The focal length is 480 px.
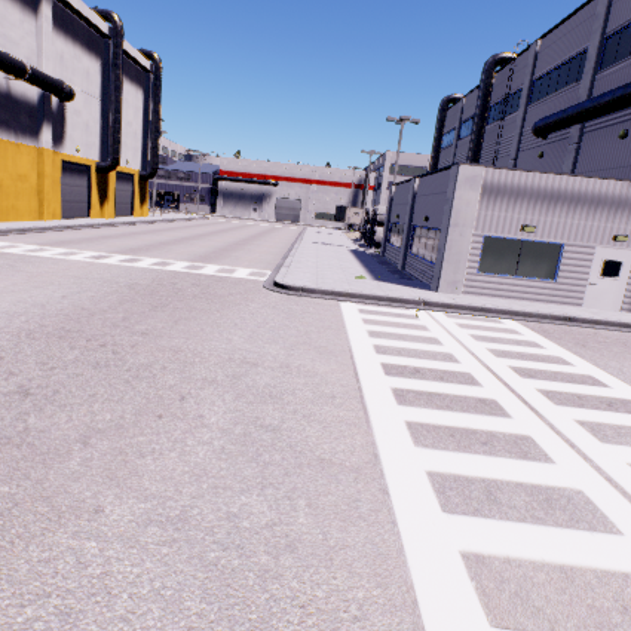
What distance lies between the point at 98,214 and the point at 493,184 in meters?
35.2

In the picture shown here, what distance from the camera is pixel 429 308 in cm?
1664

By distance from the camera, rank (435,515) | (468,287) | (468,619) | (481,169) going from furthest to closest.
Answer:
1. (468,287)
2. (481,169)
3. (435,515)
4. (468,619)

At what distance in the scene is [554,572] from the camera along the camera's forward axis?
4.44m

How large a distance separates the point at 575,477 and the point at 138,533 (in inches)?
207

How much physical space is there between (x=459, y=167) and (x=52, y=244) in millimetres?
19157

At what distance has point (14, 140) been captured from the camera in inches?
1129

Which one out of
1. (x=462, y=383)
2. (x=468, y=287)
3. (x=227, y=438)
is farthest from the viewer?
(x=468, y=287)

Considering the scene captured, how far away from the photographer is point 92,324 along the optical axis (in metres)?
10.2

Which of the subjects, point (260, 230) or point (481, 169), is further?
point (260, 230)

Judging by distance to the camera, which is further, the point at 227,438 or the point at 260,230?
the point at 260,230

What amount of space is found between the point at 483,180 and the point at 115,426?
16639 millimetres

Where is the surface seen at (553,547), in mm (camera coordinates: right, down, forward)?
(2288, 2246, 4794)

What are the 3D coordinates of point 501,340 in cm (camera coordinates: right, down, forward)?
(501, 68, 1330)

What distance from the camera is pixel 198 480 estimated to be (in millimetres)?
5059

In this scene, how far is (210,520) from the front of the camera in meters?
4.46

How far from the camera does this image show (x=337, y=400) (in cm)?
774

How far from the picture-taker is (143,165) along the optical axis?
166ft

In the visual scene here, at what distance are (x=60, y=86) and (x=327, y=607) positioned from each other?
36.2 metres

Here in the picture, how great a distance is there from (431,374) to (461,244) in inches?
411

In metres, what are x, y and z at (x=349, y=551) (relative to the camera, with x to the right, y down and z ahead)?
(0.29, 2.12, 4.32)

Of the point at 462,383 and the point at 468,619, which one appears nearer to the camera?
the point at 468,619

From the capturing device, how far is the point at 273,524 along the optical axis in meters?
4.53
